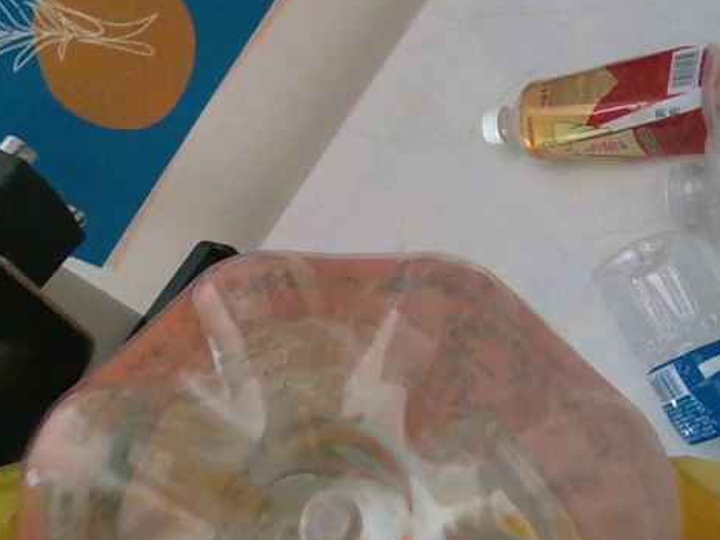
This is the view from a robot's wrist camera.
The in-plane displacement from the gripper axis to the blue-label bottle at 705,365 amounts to 18.3 centimetres to the right and 12.7 centimetres down.
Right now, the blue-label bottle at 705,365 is 30.3 centimetres from the gripper tips.
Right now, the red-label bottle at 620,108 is 40.1 centimetres from the gripper tips.
